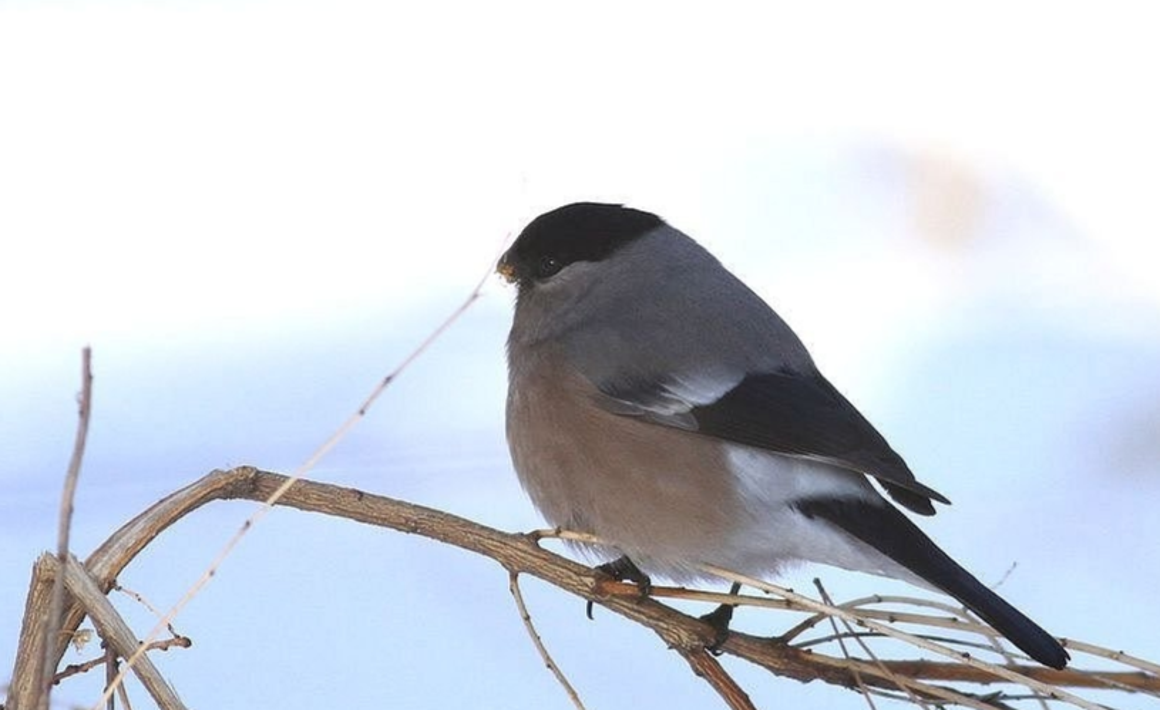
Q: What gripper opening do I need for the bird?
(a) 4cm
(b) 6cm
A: b
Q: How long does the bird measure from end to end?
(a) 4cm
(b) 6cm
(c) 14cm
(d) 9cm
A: c
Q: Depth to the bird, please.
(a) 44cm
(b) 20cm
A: a
